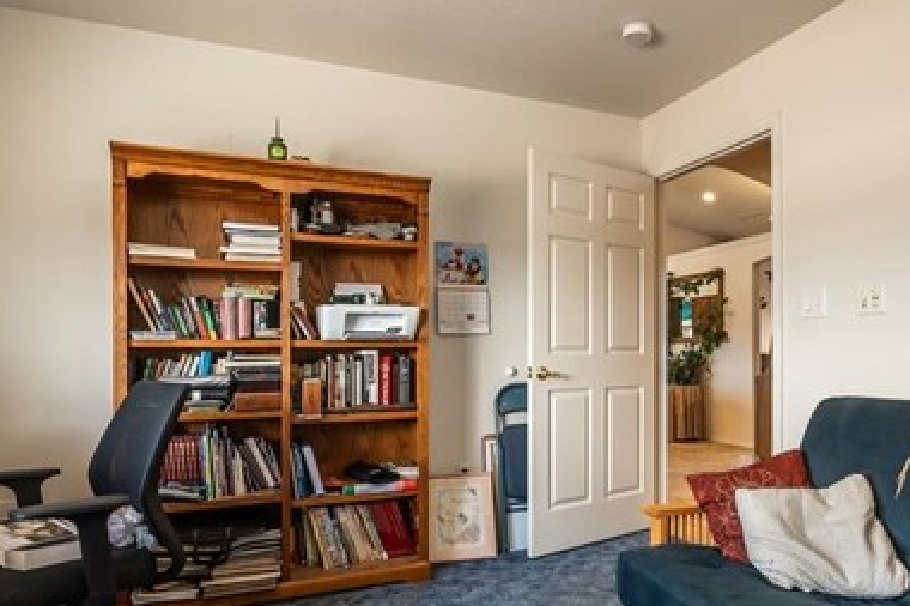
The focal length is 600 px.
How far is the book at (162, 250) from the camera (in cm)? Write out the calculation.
Opposite edges: (127, 248), (196, 254)
Actual size ≈ 28.0 cm
Size in pixels = √((196 - 127)² + (254 - 248)²) = 69 px
Distance from the camera = focal length · actual size / size in pixels = 600 · 28.0 / 69 = 243.5 cm
